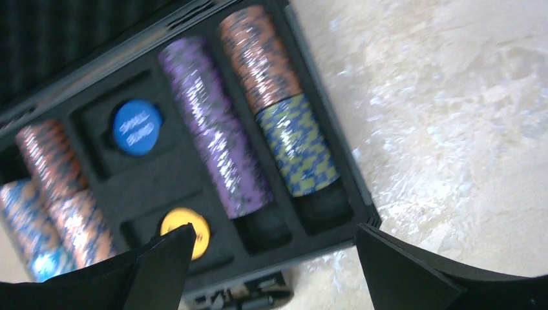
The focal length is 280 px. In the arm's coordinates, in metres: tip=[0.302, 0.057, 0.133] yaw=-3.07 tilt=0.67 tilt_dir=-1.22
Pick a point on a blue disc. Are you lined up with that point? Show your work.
Blue disc: pixel (137, 119)
Going straight down, the gripper lands at: (294, 196)
Gap right in the picture: about -0.144 m
Gap up in the picture: about 0.060 m
Picture right, in the arm's axes = (cos(yaw), sin(yaw)) = (cos(-3.07), sin(-3.07)) = (-0.997, -0.072)
Picture up, in the arm's axes = (-sin(yaw), cos(yaw)) = (0.072, -0.997)
Move = gap right * picture right + gap up * picture up = -0.144 * (-0.997, -0.072) + 0.060 * (0.072, -0.997) = (0.148, -0.049) m
New position = tip + move = (0.302, 0.057) + (0.148, -0.049) = (0.450, 0.008) m
Length of the move = sqrt(0.148^2 + (-0.049)^2) = 0.156 m
Lined up (within 0.02 m)? 0.156 >= 0.02, so no
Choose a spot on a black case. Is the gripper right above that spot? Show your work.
Black case: pixel (90, 43)
Going straight down, the gripper lands at: (294, 196)
Gap right in the picture: about -0.170 m
Gap up in the picture: about 0.122 m
Picture right, in the arm's axes = (cos(yaw), sin(yaw)) = (cos(-3.07), sin(-3.07)) = (-0.997, -0.072)
Picture up, in the arm's axes = (-sin(yaw), cos(yaw)) = (0.072, -0.997)
Move = gap right * picture right + gap up * picture up = -0.170 * (-0.997, -0.072) + 0.122 * (0.072, -0.997) = (0.178, -0.109) m
New position = tip + move = (0.302, 0.057) + (0.178, -0.109) = (0.480, -0.052) m
Length of the move = sqrt(0.178^2 + (-0.109)^2) = 0.209 m
Lined up (within 0.02 m)? 0.209 >= 0.02, so no
